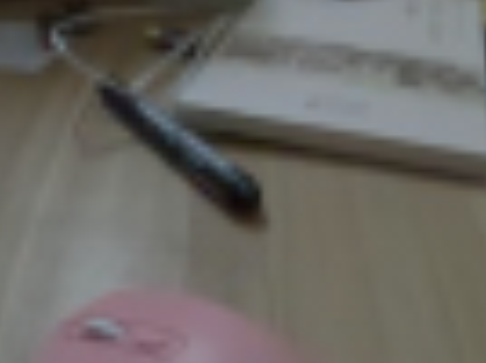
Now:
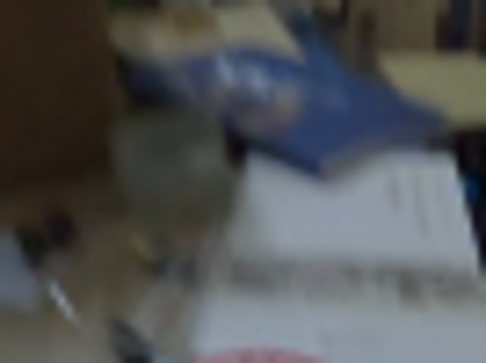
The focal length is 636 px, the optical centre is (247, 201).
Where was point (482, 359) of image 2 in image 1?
[474, 141]
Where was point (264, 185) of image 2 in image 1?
out of view
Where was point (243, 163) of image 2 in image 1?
out of view
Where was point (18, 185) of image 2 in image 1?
out of view
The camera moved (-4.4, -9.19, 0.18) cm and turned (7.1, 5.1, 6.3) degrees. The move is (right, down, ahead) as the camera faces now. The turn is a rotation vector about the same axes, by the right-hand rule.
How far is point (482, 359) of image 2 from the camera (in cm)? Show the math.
Same point in image 1: (474, 141)
Lens distortion: too large to triangulate
Estimated depth ~ 33.5 cm
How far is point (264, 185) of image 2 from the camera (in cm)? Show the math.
Same point in image 1: out of view, so can't triangulate
Estimated depth ~ 50.6 cm
